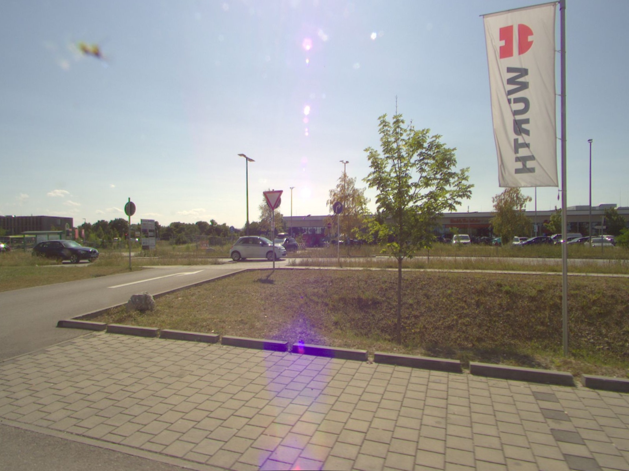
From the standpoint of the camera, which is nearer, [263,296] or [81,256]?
[263,296]

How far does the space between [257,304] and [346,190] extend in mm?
33353

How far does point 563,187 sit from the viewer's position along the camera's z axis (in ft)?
28.4

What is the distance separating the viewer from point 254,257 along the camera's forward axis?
941 inches

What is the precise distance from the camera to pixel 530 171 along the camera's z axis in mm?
9340

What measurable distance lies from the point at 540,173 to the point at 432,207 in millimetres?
2689

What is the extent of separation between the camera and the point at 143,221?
36.7 m

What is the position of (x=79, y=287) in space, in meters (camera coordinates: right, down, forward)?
(-6.69, 1.41, 10.69)

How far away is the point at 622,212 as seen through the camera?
2870 inches

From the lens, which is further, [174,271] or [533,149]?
[174,271]

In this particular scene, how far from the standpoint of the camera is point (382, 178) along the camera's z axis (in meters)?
9.03

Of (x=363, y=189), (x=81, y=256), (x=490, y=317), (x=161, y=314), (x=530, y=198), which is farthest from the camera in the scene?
(x=363, y=189)

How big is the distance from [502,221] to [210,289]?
31.4 meters

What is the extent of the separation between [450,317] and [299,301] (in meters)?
4.09

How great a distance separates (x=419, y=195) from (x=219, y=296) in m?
5.34

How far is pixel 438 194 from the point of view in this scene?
935 centimetres

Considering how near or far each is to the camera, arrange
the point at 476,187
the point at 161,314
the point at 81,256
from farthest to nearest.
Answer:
the point at 81,256
the point at 476,187
the point at 161,314

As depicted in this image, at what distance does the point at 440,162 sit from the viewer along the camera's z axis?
8.65 m

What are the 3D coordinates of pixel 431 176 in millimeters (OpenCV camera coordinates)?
(2648, -1281, 8869)

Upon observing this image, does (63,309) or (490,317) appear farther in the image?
(490,317)

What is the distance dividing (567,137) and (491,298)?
4.39 meters

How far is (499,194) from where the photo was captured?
35096 mm

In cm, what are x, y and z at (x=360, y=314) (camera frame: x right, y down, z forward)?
(130, 219, 1102)
